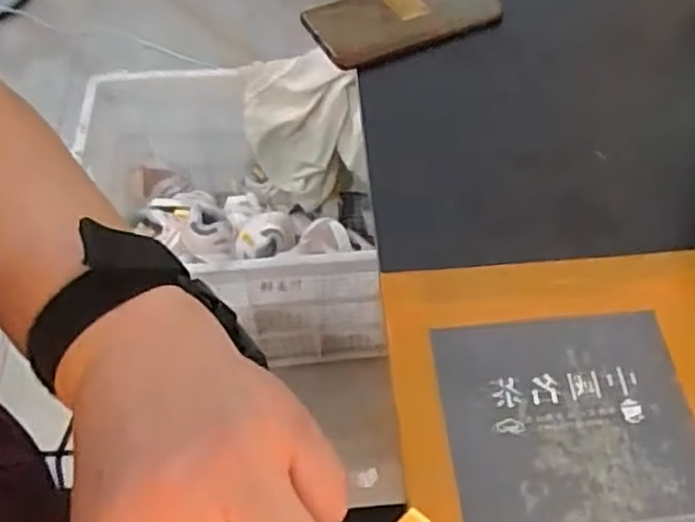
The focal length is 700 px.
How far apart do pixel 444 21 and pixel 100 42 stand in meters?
1.415

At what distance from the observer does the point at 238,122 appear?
1233mm

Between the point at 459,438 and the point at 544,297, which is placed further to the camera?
the point at 544,297

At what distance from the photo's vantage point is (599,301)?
1.454ft

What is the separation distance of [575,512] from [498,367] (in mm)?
88

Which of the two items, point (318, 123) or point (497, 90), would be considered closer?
point (497, 90)

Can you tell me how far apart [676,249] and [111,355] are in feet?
1.180

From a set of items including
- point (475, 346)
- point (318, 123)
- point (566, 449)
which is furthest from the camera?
point (318, 123)

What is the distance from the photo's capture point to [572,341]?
1.361 ft

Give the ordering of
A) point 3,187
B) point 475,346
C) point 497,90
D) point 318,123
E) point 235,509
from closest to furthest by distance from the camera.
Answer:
1. point 235,509
2. point 3,187
3. point 475,346
4. point 497,90
5. point 318,123

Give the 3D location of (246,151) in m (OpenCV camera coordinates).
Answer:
(-0.174, -0.200, 1.268)

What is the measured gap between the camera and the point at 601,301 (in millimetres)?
444

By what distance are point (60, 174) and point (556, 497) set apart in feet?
0.964

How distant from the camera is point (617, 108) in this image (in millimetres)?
601

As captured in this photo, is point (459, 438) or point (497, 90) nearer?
point (459, 438)

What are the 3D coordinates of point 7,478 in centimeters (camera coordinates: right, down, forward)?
(-12.1, 7.7, 28.1)

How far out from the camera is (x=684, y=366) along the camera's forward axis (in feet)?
1.405

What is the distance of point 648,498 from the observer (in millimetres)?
363

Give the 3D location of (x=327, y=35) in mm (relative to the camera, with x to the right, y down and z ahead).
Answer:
(-15, -184, 558)

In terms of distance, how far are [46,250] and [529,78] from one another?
0.407 metres

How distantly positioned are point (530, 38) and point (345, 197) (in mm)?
815

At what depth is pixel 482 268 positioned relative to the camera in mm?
453

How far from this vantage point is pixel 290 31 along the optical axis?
1.734 m
